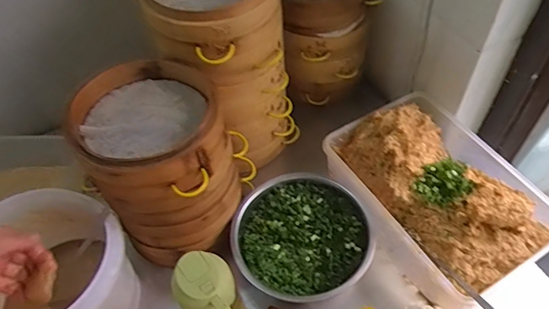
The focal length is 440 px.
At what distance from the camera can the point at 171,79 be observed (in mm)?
590

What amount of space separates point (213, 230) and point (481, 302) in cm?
35.6

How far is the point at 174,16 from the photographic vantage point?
531 mm

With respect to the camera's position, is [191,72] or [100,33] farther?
[100,33]

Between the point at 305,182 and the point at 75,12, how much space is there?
447 mm

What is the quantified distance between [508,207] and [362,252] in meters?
0.210

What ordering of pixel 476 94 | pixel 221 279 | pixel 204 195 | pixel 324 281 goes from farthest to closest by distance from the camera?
pixel 476 94
pixel 324 281
pixel 204 195
pixel 221 279

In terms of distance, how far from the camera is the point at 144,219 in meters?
0.557

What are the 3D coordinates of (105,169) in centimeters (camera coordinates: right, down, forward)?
(-17.8, 1.6, 48.1)

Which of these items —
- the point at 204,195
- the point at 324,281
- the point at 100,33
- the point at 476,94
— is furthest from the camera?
the point at 100,33

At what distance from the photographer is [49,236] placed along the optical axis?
62.7 cm

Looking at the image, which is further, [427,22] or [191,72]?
[427,22]

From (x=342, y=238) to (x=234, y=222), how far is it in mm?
159

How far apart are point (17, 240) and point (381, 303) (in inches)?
18.41

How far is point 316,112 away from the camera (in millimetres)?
861

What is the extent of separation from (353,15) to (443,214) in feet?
1.125

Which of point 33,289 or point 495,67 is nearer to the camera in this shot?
point 33,289

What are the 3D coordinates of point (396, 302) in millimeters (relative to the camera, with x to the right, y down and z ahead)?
(178, 215, 626)

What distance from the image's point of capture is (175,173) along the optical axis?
0.496 meters

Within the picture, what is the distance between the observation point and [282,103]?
27.87 inches

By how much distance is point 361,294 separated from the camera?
64.1cm

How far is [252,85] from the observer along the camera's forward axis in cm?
61.9

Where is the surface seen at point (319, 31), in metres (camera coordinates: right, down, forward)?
(0.074, -0.199, 0.717)
